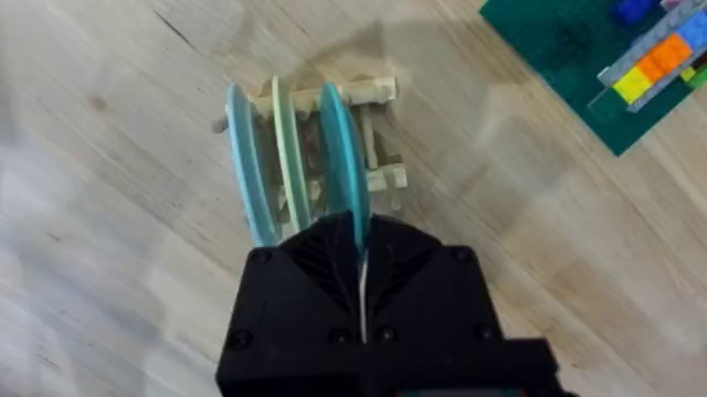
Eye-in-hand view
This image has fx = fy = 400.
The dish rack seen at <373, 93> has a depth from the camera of 29.2 cm.
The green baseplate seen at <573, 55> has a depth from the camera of 29.4 cm.
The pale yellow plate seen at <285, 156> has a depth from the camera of 21.3 cm.
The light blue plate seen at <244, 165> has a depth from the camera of 21.0 cm.
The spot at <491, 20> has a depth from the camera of 28.8 cm.
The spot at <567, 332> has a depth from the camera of 38.0 cm.
